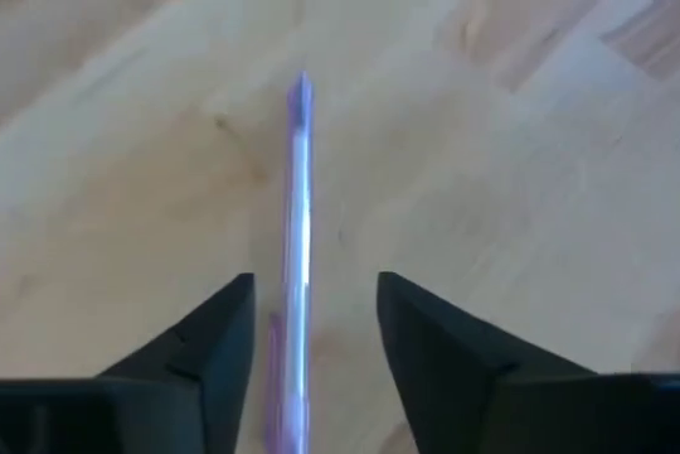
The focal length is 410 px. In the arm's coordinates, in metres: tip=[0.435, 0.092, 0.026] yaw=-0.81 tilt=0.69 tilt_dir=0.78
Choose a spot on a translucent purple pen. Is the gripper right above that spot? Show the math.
Translucent purple pen: at (290, 325)
Going straight down, the gripper lands at: (318, 309)
Offset right in the picture ~ -0.009 m
Offset up in the picture ~ -0.005 m
Picture right, in the arm's axes = (cos(yaw), sin(yaw)) = (cos(-0.81), sin(-0.81)) = (0.689, -0.724)
Picture up, in the arm's axes = (-sin(yaw), cos(yaw)) = (0.724, 0.689)
Move = offset right * picture right + offset up * picture up = -0.009 * (0.689, -0.724) + (-0.005) * (0.724, 0.689) = (-0.010, 0.003) m
Target = tip + move = (0.435, 0.092) + (-0.010, 0.003) = (0.425, 0.095) m
Distance to move = sqrt((-0.010)**2 + 0.003**2) = 0.010 m
Lined up (within 0.02 m)? 0.010 < 0.02, so yes
